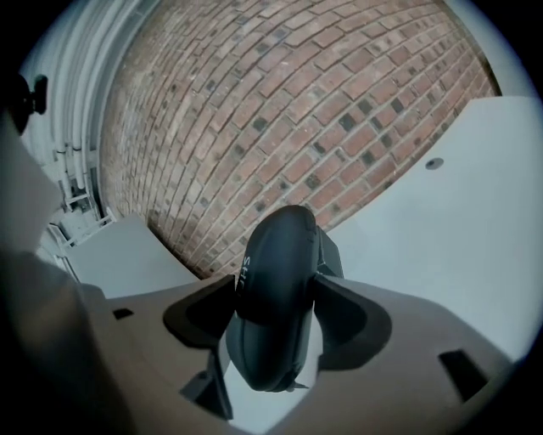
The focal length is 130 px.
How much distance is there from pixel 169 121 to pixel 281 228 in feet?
2.090

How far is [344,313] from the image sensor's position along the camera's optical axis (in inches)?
2.55

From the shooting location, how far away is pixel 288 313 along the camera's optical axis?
0.281 ft

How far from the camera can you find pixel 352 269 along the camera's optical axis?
10.17 inches

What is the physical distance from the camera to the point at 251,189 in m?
0.430

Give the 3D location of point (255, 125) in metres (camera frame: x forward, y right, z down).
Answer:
(0.339, -0.053, -0.265)

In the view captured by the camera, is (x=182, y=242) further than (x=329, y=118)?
Yes

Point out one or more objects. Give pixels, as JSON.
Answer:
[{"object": "glasses case", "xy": [276, 306]}]

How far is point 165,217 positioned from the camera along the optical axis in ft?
1.966

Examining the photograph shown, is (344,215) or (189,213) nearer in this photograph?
(344,215)

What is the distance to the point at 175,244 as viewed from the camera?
0.682 metres

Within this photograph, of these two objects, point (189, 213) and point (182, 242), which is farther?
point (182, 242)

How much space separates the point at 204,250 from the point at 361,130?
0.831m

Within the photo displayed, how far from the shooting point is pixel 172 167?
0.456m

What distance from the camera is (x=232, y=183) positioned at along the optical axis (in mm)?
433

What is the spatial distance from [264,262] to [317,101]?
0.414 meters

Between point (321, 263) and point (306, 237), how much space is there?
0.136 meters

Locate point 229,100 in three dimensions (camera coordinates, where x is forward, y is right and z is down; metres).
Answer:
(0.314, -0.139, -0.355)
